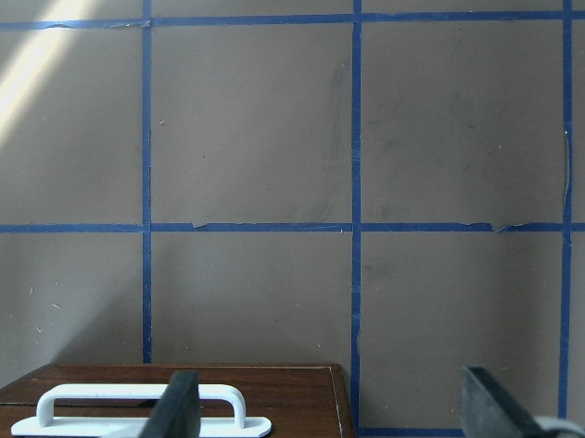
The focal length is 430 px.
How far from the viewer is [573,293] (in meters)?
0.478

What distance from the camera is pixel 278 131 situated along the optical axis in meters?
0.489

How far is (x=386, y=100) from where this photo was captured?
0.483 metres

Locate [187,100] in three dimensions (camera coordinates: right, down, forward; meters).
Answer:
(-0.119, -0.135, 0.493)

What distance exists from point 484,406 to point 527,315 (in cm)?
41.5

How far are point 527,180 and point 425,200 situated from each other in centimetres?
11.5

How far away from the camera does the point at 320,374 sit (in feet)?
1.505

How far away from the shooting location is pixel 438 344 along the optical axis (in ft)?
1.594

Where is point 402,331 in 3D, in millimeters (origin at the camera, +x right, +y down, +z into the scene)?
(125, 127, 487)

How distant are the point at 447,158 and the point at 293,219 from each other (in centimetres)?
18.5

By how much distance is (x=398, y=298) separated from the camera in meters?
0.487

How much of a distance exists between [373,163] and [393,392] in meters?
0.262

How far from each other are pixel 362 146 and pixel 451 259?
0.162 metres

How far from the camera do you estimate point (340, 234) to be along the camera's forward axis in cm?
48.8

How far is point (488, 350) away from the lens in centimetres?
48.3

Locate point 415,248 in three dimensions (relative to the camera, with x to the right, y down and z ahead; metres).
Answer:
(0.139, 0.033, 0.485)

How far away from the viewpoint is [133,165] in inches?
19.56
